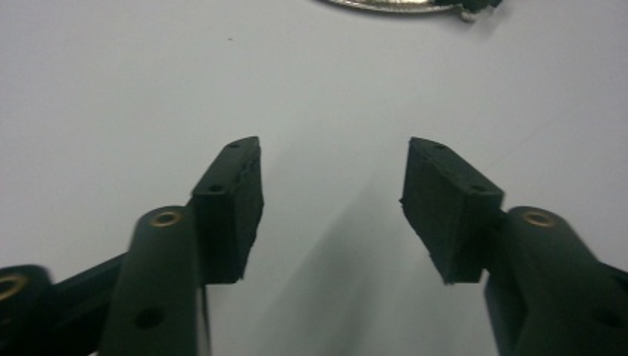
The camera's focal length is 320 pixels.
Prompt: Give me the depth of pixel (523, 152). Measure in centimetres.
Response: 15.2 centimetres.

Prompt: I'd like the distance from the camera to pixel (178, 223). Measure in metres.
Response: 0.073 metres.

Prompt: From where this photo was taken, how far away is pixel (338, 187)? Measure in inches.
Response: 5.9 inches.

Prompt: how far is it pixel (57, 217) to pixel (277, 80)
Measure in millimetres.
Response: 131 millimetres.

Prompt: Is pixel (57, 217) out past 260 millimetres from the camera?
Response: No.

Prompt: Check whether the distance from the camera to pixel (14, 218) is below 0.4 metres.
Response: Yes.

